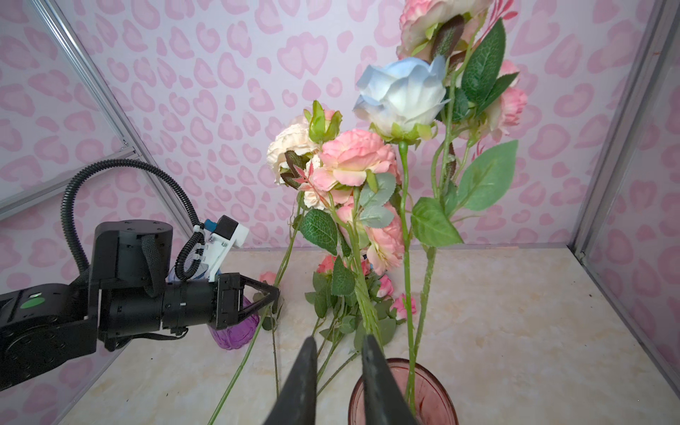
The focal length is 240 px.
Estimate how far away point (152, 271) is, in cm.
27.0
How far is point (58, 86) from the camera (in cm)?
60.0
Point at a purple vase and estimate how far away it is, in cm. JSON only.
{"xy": [232, 337], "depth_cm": 53.3}
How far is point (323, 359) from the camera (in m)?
0.491
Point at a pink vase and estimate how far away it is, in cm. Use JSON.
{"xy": [435, 411], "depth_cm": 22.2}
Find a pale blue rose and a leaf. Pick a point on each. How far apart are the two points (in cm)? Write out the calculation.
Pale blue rose: at (402, 90), depth ≈ 17.2 cm
Leaf: at (487, 176), depth ≈ 17.7 cm
Offset across the image ≈ 8.6 cm
Depth offset = 17.7 - 17.2 = 0.5 cm
Total distance = √(offset across the image² + depth offset²) = √(8.6² + 0.5²) = 8.6 cm
